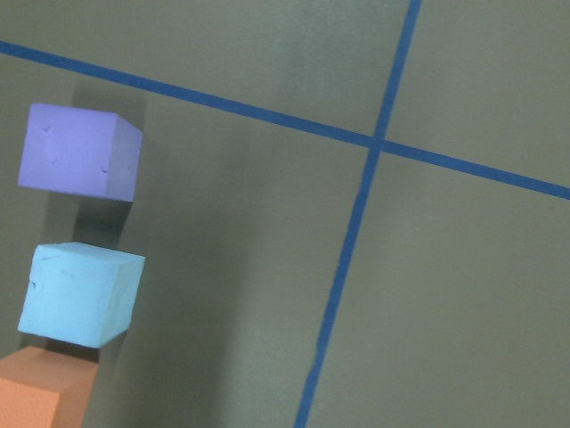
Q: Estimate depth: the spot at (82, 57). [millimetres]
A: about 358 millimetres
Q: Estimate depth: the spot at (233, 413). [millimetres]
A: about 355 millimetres
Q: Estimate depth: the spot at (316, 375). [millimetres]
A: about 358 millimetres
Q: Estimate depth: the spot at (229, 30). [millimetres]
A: about 363 millimetres
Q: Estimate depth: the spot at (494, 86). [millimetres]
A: about 370 millimetres
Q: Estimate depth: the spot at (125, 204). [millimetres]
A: about 355 millimetres
